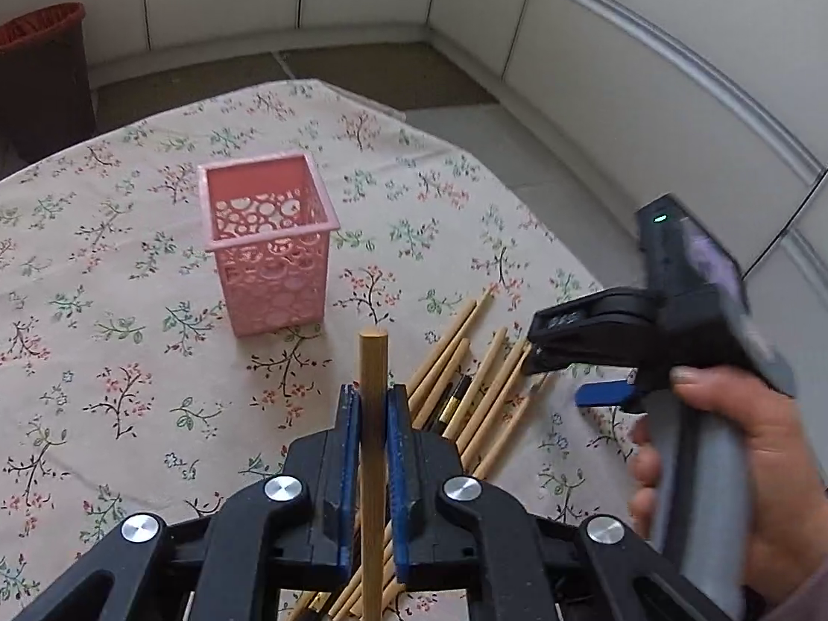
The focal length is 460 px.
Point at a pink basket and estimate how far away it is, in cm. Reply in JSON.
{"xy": [254, 252], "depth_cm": 25.5}
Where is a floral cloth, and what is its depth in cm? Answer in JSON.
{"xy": [84, 386], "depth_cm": 27.3}
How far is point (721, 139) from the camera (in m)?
0.574
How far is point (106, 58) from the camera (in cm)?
91.6
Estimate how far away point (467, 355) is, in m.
0.336
